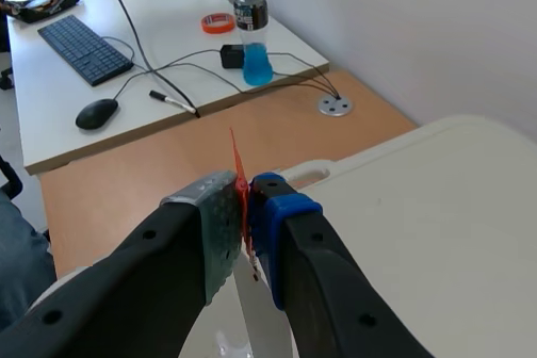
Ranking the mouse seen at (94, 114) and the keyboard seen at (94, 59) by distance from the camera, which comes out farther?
the keyboard
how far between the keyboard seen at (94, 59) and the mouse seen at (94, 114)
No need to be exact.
around 26 centimetres
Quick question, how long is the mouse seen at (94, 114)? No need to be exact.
around 9 centimetres
